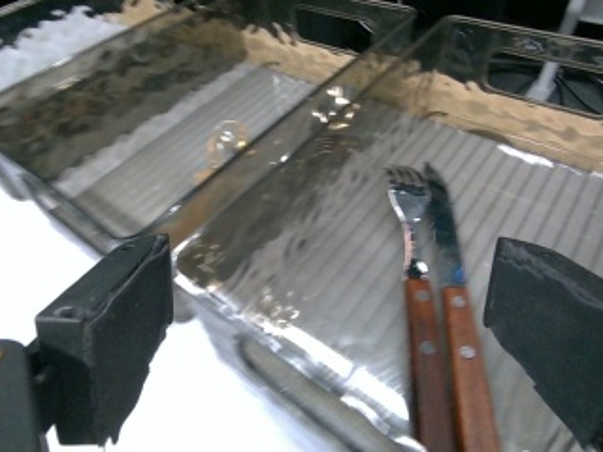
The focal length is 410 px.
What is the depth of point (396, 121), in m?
0.28
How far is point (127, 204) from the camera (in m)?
0.30
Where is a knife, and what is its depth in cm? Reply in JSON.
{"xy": [475, 424], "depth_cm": 17.2}
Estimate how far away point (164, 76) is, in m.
0.34
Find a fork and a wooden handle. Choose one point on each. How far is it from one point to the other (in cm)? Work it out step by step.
Fork: at (409, 193), depth ≈ 26.4 cm
Wooden handle: at (430, 403), depth ≈ 17.6 cm
Gap across the image ≈ 10.0 cm
Depth gap = 26.4 − 17.6 = 8.8 cm
Straight-line distance = √(gap across the image² + depth gap²) = √(10.0² + 8.8²) = 13.3 cm
